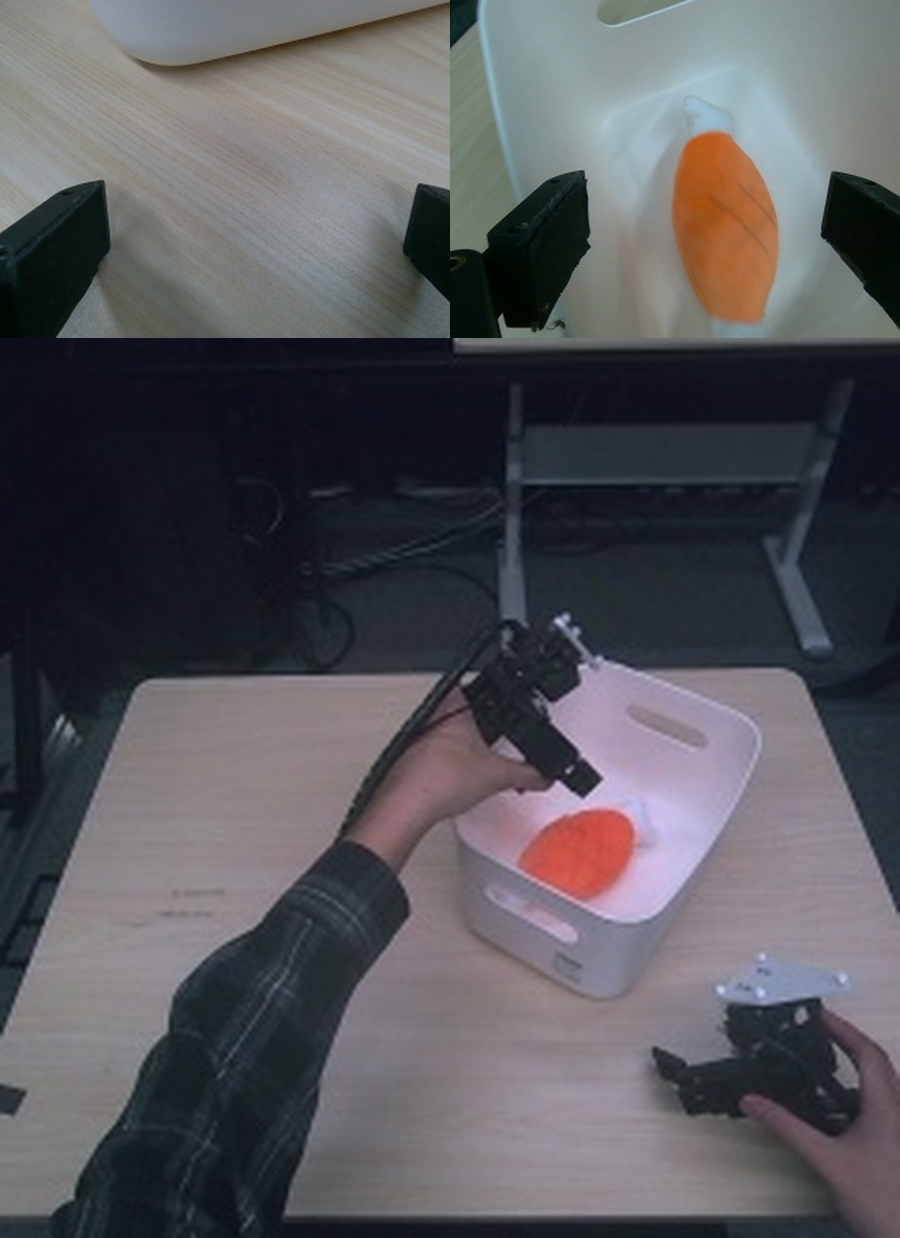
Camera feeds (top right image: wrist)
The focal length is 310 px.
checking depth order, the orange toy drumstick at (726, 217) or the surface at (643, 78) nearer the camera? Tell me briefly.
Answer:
The orange toy drumstick at (726, 217).
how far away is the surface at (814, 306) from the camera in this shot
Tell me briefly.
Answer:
Estimated at 22.9 centimeters.
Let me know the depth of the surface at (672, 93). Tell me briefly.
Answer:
27.3 centimeters, roughly.
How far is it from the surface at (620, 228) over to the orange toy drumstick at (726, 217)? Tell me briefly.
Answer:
roughly 8.9 centimeters
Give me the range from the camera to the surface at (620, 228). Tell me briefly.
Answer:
The depth is 24.5 centimeters.
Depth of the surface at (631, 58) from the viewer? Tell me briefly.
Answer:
It's roughly 24.0 centimeters from the lens.
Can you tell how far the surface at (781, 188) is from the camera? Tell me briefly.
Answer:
I'd estimate 25.2 centimeters.
